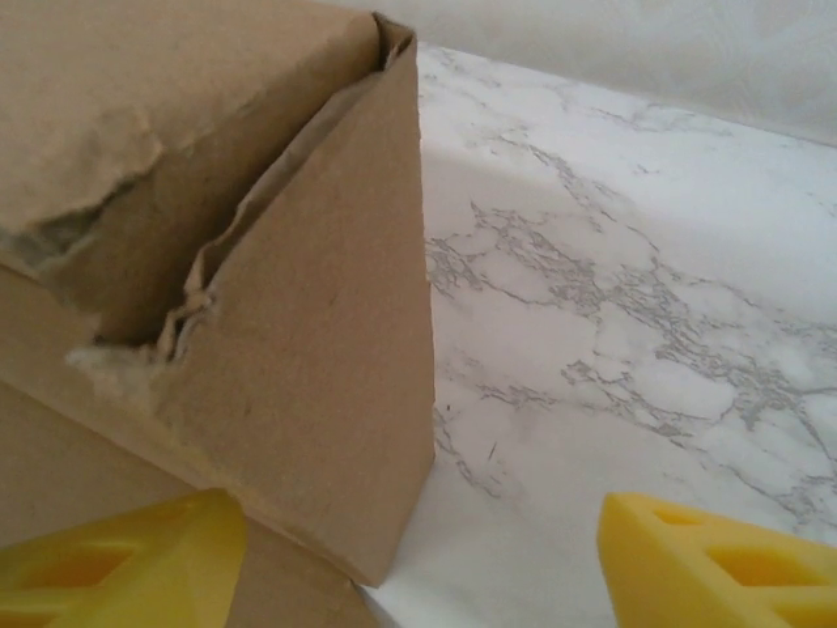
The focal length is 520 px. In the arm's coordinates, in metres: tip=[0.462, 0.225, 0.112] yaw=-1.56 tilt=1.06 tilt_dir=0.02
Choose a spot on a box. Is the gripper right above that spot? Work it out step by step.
Box: pixel (213, 208)
Going straight down, the gripper lands at: (427, 594)
Offset right in the image ≈ -0.018 m
Offset up in the image ≈ 0.010 m
Image right, in the arm's axes = (cos(yaw), sin(yaw)) = (cos(-1.56), sin(-1.56)) = (0.011, -1.000)
Image up, in the arm's axes = (-sin(yaw), cos(yaw)) = (1.000, 0.011)
Move = offset right × image right + offset up × image up = -0.018 × (0.011, -1.000) + 0.010 × (1.000, 0.011) = (0.010, 0.018) m
New position = tip + move = (0.462, 0.225) + (0.010, 0.018) = (0.472, 0.243) m
Length of the move = √(0.010² + 0.018²) = 0.021 m
Lined up (within 0.02 m)? 0.021 ≥ 0.02, so no
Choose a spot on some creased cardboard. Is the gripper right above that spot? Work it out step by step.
Creased cardboard: pixel (277, 389)
Going straight down, the gripper lands at: (427, 594)
Offset right in the image ≈ -0.017 m
Offset up in the image ≈ 0.004 m
Image right, in the arm's axes = (cos(yaw), sin(yaw)) = (cos(-1.56), sin(-1.56)) = (0.011, -1.000)
Image up, in the arm's axes = (-sin(yaw), cos(yaw)) = (1.000, 0.011)
Move = offset right × image right + offset up × image up = -0.017 × (0.011, -1.000) + 0.004 × (1.000, 0.011) = (0.004, 0.017) m
New position = tip + move = (0.462, 0.225) + (0.004, 0.017) = (0.466, 0.242) m
Length of the move = √(0.004² + 0.017²) = 0.017 m
Lined up (within 0.02 m)? 0.017 < 0.02, so yes
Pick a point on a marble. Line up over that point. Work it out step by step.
Marble: pixel (632, 251)
Going straight down, the gripper lands at: (427, 594)
Offset right in the image ≈ 0.099 m
Offset up in the image ≈ 0.146 m
Image right, in the arm's axes = (cos(yaw), sin(yaw)) = (cos(-1.56), sin(-1.56)) = (0.011, -1.000)
Image up, in the arm's axes = (-sin(yaw), cos(yaw)) = (1.000, 0.011)
Move = offset right × image right + offset up × image up = 0.099 × (0.011, -1.000) + 0.146 × (1.000, 0.011) = (0.147, -0.097) m
New position = tip + move = (0.462, 0.225) + (0.147, -0.097) = (0.609, 0.128) m
Length of the move = √(0.147² + (-0.097)²) = 0.176 m
Already lined up (within 0.02 m)? 0.176 ≥ 0.02, so no
